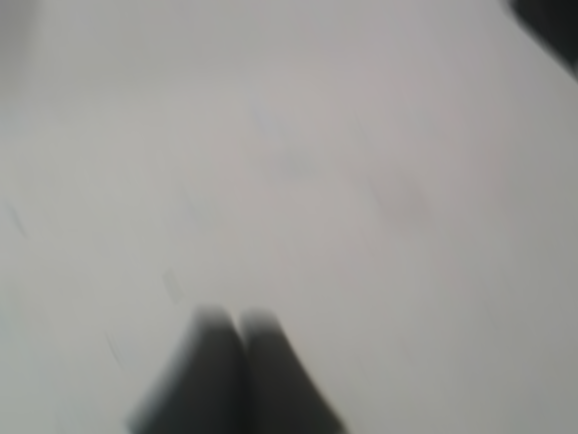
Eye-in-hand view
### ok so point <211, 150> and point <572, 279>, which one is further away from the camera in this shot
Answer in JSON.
{"result": "point <211, 150>"}

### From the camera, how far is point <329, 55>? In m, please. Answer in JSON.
{"result_m": 0.514}

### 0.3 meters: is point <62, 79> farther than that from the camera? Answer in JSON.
{"result": true}

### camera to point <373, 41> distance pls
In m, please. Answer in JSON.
{"result_m": 0.524}

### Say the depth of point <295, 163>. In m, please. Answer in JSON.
{"result_m": 0.422}

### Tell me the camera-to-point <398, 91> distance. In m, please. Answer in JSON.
{"result_m": 0.470}

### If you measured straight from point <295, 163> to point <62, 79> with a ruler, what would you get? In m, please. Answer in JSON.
{"result_m": 0.201}

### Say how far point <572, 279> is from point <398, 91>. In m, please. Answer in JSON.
{"result_m": 0.176}

